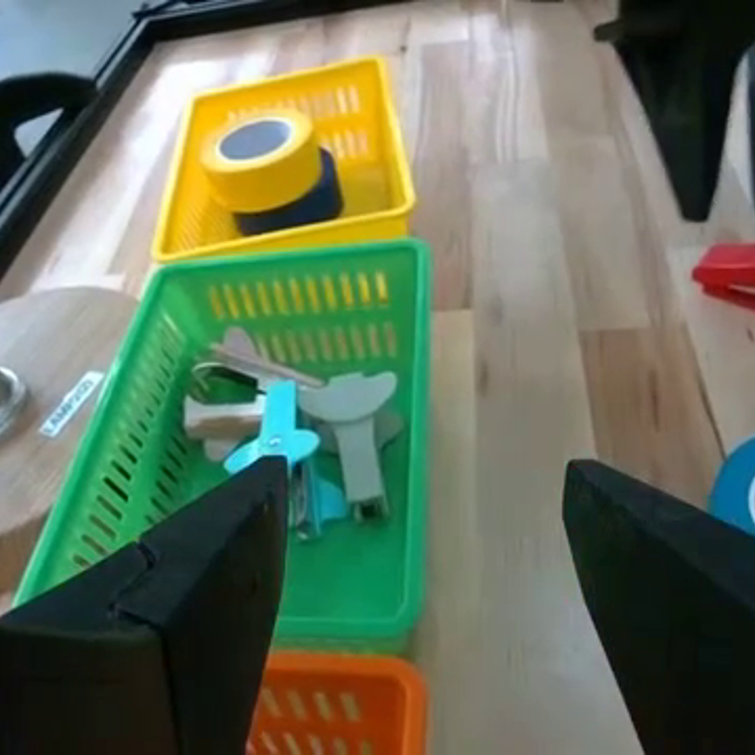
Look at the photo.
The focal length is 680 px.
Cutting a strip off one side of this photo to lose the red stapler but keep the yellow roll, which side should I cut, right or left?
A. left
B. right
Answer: B.
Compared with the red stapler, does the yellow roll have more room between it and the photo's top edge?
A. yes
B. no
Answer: B.
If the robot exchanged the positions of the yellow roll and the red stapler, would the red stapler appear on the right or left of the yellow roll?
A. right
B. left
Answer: B.
